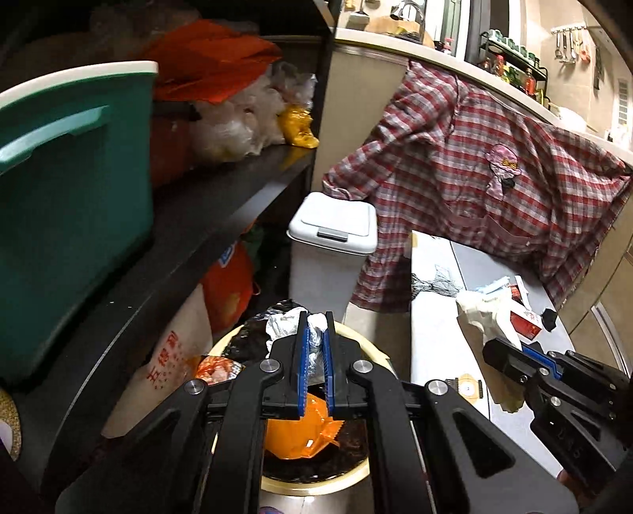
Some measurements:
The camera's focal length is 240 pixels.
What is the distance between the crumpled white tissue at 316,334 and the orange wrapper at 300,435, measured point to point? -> approximately 24.4cm
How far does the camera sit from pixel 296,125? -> approximately 56.3cm
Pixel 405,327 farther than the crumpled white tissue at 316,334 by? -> approximately 65.2cm
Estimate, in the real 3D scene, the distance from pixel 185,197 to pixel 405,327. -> approximately 75.2cm
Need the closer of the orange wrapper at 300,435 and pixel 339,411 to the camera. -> pixel 339,411
